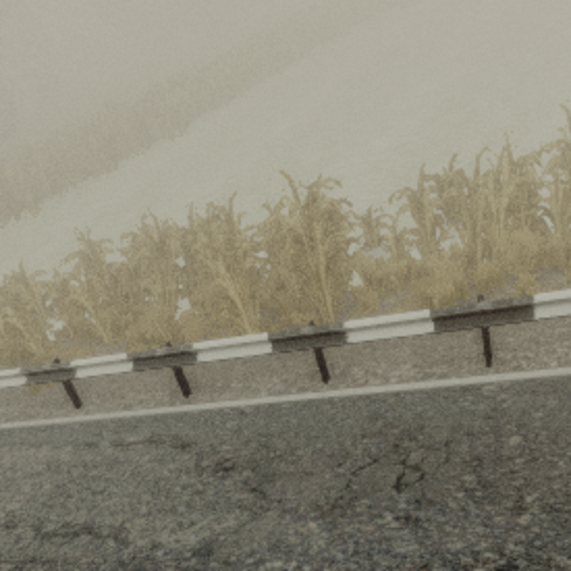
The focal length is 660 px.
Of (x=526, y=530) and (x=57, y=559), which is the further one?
(x=57, y=559)

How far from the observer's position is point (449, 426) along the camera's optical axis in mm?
6899

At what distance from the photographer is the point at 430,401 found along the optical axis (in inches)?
293

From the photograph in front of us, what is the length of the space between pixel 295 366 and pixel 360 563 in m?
4.16

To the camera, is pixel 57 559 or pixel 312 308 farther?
pixel 312 308

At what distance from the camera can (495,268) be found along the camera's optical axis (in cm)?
969

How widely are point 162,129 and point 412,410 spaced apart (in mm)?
25892

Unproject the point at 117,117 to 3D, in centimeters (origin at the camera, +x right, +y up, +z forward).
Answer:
(-751, 712, 3101)

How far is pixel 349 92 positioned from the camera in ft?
95.6

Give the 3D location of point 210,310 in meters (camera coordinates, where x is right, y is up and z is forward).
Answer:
(-1.31, -0.47, 11.62)

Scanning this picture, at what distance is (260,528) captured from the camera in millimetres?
6133

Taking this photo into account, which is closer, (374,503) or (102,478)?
(374,503)

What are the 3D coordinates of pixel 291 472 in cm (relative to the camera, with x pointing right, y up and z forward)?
(7, -198, 685)

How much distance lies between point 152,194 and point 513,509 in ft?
69.9

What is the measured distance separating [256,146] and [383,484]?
70.7ft

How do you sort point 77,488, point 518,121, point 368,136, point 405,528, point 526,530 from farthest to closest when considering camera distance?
point 368,136
point 518,121
point 77,488
point 405,528
point 526,530

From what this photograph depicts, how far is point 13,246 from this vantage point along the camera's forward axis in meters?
23.9

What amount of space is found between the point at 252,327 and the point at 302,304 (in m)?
1.22

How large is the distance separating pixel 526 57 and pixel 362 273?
16.4 m

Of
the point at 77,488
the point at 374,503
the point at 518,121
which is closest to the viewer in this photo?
the point at 374,503

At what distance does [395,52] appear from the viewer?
108ft

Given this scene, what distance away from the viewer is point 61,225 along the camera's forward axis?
24620 millimetres
